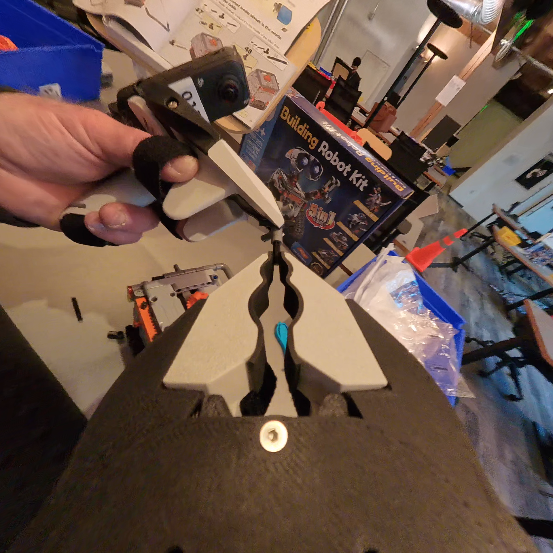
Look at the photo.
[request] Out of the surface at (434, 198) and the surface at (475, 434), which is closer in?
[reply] the surface at (475, 434)
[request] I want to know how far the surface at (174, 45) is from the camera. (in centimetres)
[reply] 36.1cm
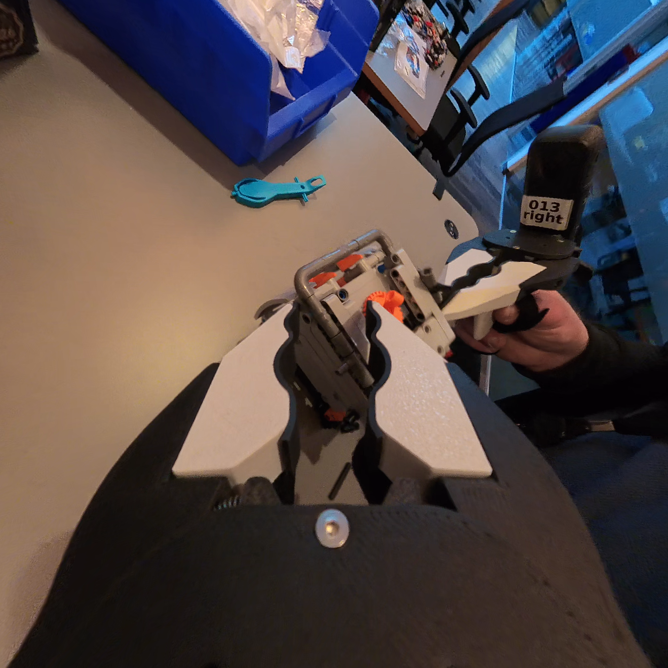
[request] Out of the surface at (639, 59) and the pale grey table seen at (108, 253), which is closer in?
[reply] the pale grey table seen at (108, 253)
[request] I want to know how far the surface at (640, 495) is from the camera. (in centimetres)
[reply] 19.3cm
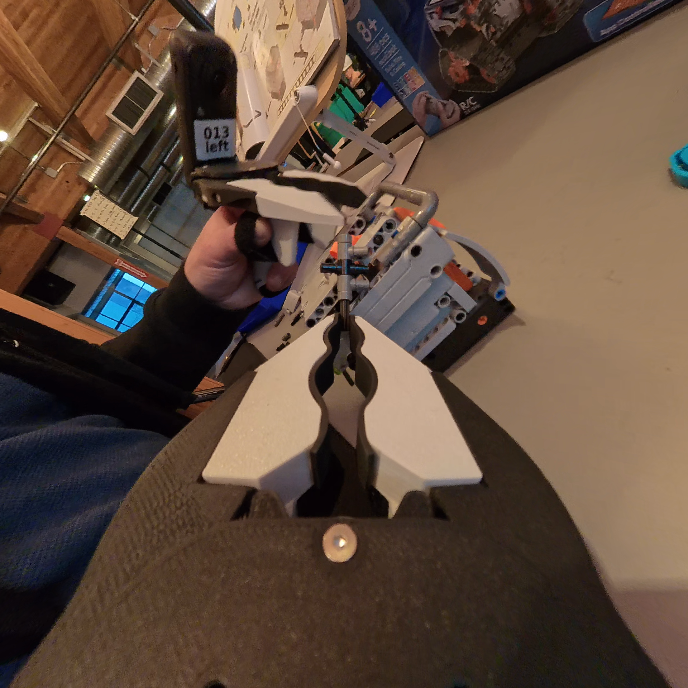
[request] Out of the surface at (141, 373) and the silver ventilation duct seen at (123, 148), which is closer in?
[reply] the surface at (141, 373)
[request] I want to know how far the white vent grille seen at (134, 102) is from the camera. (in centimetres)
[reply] 364.4cm
